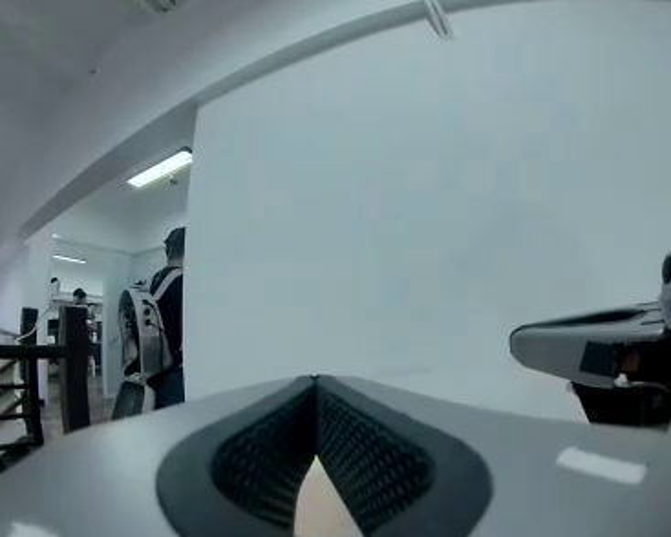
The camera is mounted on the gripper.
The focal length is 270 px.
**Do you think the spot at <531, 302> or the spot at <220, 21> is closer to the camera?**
The spot at <531, 302>

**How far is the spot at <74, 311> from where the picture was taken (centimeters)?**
129.2 centimeters

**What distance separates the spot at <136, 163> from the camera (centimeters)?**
136.8 centimeters

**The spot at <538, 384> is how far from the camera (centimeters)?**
52.3 centimeters

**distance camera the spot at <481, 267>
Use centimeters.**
60.2 centimeters

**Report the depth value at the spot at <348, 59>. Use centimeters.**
79.9 centimeters

